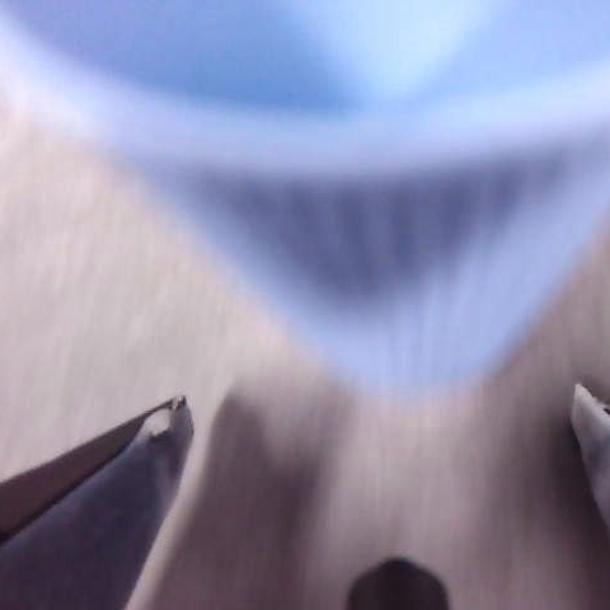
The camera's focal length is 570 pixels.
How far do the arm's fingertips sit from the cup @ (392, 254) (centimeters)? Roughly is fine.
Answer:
5
